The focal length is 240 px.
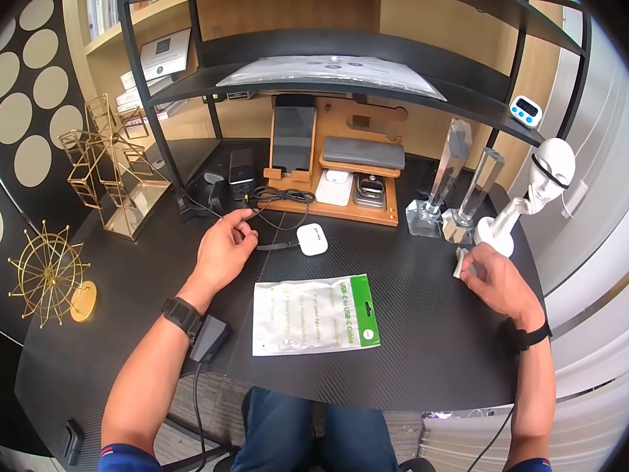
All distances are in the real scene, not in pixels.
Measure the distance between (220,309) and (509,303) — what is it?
43.6 centimetres

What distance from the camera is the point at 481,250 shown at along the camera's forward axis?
332mm

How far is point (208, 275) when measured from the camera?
311mm

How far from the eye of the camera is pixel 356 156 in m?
0.435

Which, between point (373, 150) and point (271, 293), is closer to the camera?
point (271, 293)

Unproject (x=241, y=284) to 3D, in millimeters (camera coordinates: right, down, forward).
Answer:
(-114, 76, 363)

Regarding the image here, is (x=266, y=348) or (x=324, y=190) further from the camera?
(x=324, y=190)

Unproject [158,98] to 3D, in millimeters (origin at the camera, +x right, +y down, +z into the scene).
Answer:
(-265, -244, 304)

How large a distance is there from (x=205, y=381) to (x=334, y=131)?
1.060 meters

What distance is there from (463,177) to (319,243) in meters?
0.414

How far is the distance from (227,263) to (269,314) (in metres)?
0.094

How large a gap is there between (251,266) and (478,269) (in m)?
0.394

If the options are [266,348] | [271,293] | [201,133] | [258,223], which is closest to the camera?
[266,348]

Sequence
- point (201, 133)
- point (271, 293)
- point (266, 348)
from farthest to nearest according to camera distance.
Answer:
point (201, 133), point (271, 293), point (266, 348)

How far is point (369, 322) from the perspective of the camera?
0.323 metres

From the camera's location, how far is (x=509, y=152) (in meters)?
0.541

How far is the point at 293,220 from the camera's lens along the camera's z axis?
1.475ft

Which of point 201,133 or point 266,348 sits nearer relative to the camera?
point 266,348

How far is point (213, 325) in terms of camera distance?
11.26 inches

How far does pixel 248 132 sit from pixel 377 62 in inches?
18.92

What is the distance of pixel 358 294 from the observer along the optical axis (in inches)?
13.76

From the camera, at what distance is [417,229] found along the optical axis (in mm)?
432

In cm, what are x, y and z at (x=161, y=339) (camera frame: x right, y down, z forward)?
(-19.4, 12.9, 24.1)
